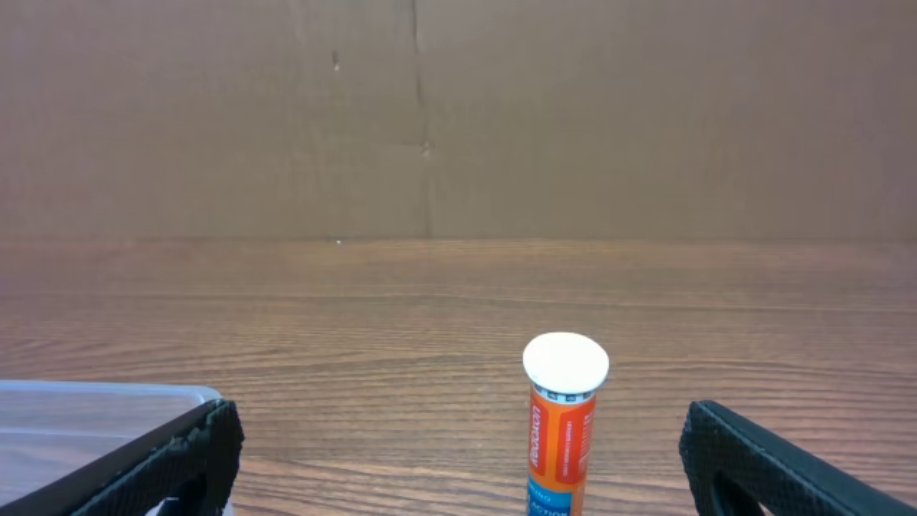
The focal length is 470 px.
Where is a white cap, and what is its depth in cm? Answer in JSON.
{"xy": [565, 360], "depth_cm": 19.4}
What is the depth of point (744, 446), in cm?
7.4
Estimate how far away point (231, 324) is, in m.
0.48
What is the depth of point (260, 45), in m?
0.56
